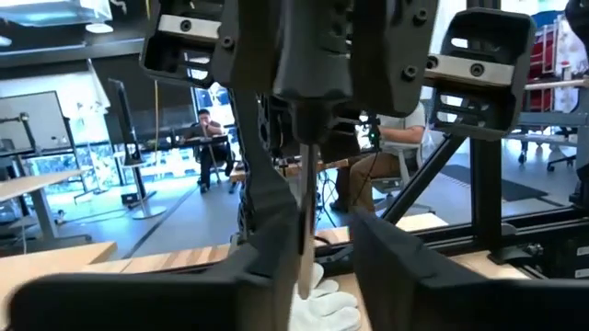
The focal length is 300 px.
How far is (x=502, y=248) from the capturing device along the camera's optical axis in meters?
0.484

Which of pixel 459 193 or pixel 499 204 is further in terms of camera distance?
pixel 459 193

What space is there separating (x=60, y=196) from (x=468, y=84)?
193.19 inches

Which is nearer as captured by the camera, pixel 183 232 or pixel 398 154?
pixel 398 154

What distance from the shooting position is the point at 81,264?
26.61 inches

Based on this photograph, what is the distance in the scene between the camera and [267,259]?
66mm

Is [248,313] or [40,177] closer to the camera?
[248,313]

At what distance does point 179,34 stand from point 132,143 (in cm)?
383.8

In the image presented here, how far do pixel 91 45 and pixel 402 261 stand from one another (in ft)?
15.506

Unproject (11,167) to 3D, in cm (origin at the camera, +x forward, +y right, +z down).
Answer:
(317.9, -308.2, -0.6)

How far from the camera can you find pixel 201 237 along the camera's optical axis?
8.561 ft

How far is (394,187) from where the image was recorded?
2.226m

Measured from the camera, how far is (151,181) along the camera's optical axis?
4.169m

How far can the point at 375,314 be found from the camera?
8.0 centimetres

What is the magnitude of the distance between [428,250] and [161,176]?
15.021 ft

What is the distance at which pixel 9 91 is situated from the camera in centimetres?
356.8

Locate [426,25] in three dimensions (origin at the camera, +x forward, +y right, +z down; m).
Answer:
(0.113, 0.049, -0.055)

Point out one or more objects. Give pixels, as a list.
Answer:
- thin steel shaft [306, 221]
